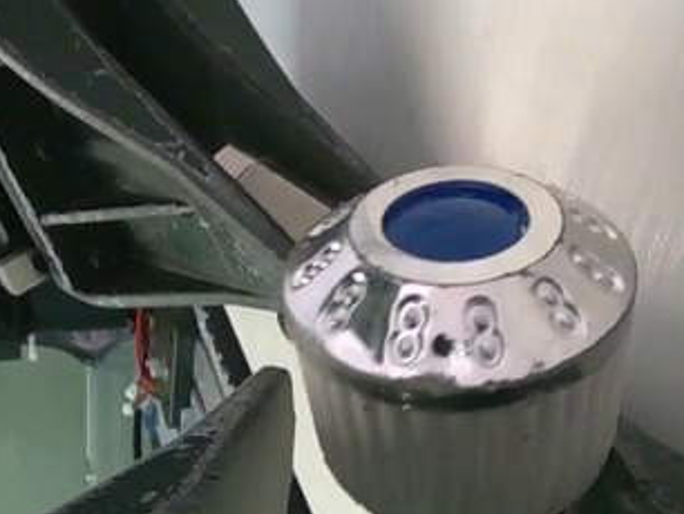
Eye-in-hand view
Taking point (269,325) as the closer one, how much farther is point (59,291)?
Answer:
about 14.5 centimetres
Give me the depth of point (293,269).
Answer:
about 9.7 centimetres
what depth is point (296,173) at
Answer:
about 20.1 centimetres
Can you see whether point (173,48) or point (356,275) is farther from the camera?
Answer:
point (173,48)
